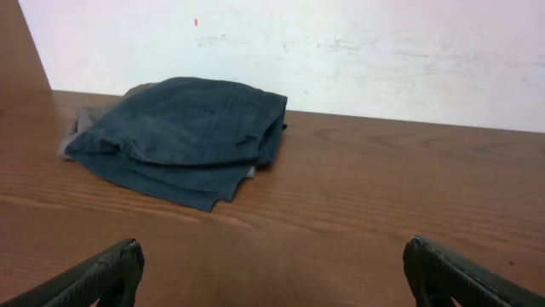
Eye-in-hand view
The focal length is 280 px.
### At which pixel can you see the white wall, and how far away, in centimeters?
(384, 51), 53.9 cm

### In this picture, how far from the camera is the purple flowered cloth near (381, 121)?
not in the image

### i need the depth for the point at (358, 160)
around 46.0 cm

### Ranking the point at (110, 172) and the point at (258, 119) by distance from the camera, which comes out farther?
the point at (258, 119)

